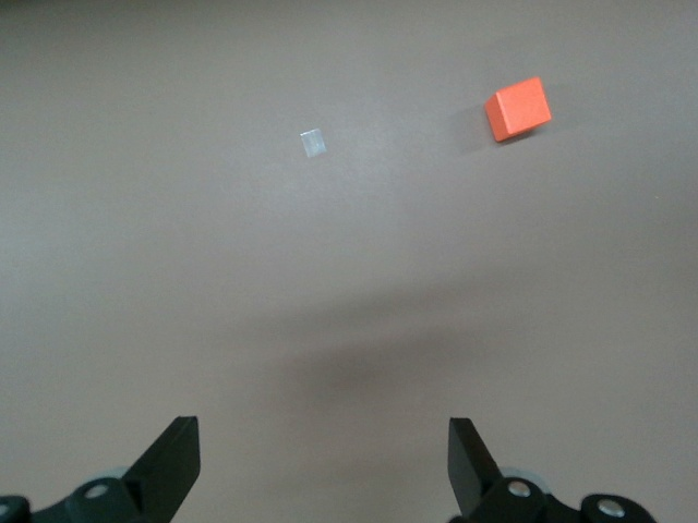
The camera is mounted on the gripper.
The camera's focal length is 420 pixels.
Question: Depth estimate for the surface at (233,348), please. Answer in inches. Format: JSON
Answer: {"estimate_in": 21.5}

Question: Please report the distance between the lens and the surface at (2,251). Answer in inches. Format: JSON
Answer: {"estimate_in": 21.2}

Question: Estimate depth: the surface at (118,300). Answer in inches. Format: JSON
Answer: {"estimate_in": 21.3}

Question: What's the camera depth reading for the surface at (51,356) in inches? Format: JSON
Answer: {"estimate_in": 21.8}

